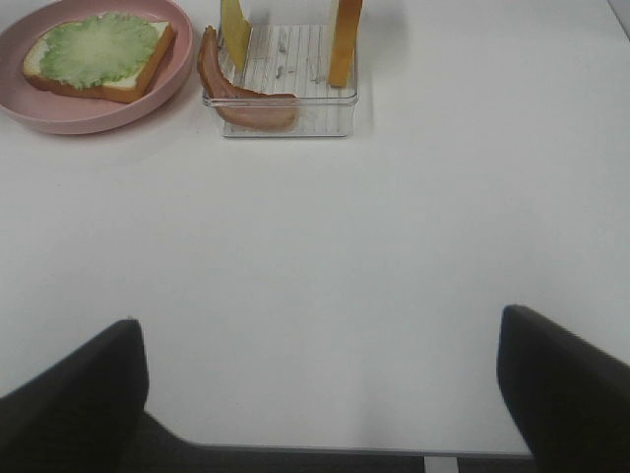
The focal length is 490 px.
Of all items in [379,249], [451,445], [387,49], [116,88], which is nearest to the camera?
[451,445]

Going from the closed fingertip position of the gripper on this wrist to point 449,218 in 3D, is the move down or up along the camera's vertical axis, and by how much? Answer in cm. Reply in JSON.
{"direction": "up", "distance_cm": 3.2}

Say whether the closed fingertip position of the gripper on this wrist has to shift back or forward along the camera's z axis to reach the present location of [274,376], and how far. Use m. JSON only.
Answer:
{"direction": "forward", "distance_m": 0.197}

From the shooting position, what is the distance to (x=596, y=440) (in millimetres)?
84

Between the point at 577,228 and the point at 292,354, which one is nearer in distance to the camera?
the point at 292,354

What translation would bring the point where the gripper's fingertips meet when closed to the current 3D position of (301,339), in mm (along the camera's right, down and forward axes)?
(-9, 50, 210)

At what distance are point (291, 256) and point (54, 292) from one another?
6.77 inches

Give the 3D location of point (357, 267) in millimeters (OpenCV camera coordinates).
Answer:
(31, 36, 359)

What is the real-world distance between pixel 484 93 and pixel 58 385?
0.444 meters

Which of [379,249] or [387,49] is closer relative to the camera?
[379,249]

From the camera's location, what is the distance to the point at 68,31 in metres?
0.504

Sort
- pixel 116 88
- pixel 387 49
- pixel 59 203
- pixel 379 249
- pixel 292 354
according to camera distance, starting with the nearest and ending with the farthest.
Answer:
pixel 292 354 < pixel 379 249 < pixel 59 203 < pixel 116 88 < pixel 387 49

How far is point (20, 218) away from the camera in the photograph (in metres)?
0.395

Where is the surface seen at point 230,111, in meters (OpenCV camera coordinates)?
(-0.071, -0.090, 0.416)

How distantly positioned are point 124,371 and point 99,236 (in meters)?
0.304

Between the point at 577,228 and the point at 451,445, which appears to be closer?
the point at 451,445

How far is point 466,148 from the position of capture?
1.375ft

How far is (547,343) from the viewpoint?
0.098 m

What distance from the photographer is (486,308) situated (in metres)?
0.338

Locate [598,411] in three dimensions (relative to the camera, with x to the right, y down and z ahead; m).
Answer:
(0.047, 0.032, 0.083)

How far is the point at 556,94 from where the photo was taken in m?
0.450

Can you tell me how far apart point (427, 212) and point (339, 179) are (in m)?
0.076

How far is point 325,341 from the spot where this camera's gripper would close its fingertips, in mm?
215

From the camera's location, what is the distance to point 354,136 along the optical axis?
433 mm

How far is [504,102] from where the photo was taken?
0.447 metres

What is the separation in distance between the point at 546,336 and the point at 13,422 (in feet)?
0.314

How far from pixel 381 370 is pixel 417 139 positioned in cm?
20.4
